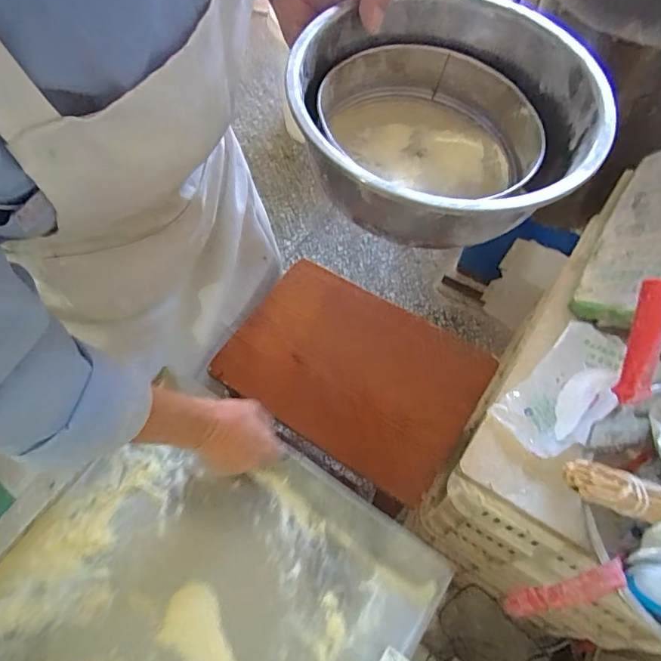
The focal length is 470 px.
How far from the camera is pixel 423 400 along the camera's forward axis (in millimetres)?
685

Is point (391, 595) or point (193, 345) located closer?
point (391, 595)

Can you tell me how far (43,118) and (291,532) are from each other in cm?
47.0

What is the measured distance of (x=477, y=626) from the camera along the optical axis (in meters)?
0.947

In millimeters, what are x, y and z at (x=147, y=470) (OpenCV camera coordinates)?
(-227, 174, 564)

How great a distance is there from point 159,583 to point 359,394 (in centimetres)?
34.9

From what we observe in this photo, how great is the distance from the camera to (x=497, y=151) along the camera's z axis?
0.421m

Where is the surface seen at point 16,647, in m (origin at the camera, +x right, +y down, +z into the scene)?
(-0.340, 0.344, 0.475)

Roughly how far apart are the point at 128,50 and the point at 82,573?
0.538m

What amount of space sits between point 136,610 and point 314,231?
1151mm

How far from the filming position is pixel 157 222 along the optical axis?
1.541 feet

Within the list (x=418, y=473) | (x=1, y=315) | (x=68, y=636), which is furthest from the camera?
(x=418, y=473)

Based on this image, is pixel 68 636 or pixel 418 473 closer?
pixel 68 636

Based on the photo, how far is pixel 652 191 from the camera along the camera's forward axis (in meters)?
0.643

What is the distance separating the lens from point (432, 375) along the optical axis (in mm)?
705

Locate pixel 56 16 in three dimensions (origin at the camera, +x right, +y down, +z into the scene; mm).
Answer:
(-102, -116, 175)

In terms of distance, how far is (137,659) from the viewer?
0.470 metres

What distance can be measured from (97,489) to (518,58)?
61.8 centimetres

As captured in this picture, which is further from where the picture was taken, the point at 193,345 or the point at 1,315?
the point at 193,345

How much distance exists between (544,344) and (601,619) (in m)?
0.378

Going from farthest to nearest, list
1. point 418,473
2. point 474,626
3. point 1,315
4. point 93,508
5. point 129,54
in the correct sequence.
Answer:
point 474,626
point 418,473
point 93,508
point 1,315
point 129,54

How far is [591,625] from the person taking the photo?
66.3 cm

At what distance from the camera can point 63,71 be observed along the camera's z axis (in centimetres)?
19.1
